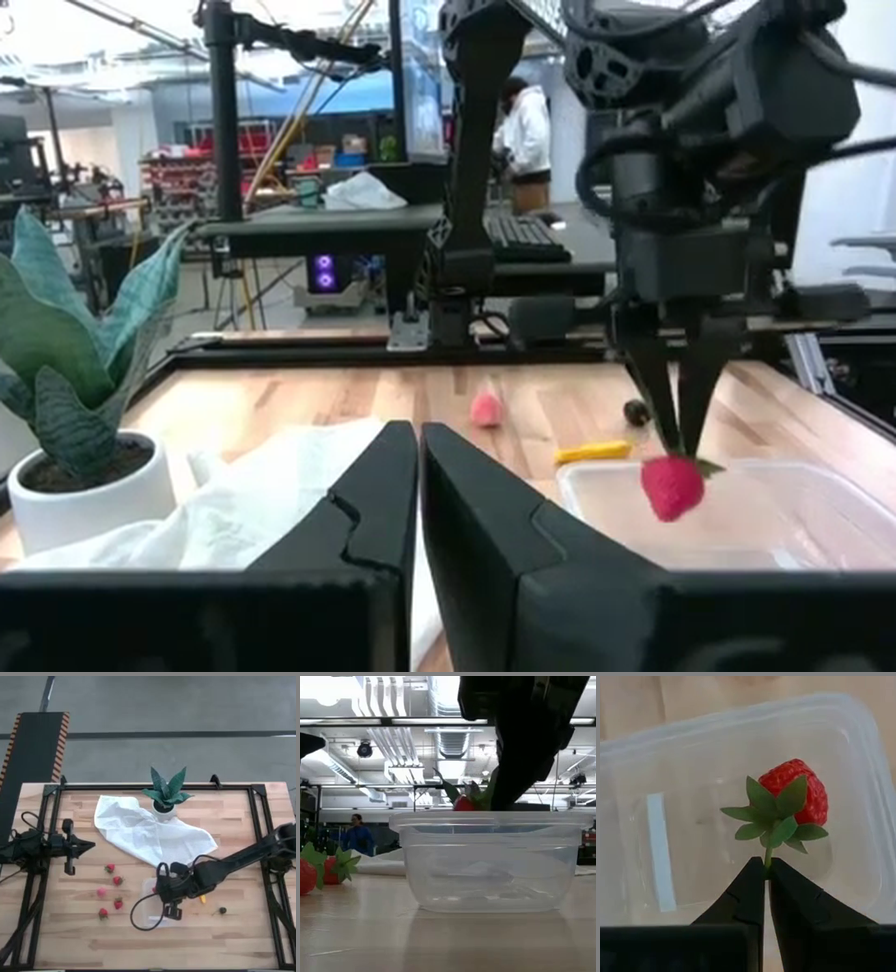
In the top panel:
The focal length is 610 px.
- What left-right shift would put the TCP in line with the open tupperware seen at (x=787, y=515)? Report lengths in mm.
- Just about 273 millimetres to the right.
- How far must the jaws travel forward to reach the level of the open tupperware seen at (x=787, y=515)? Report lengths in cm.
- 24.1 centimetres in the pointing direction.
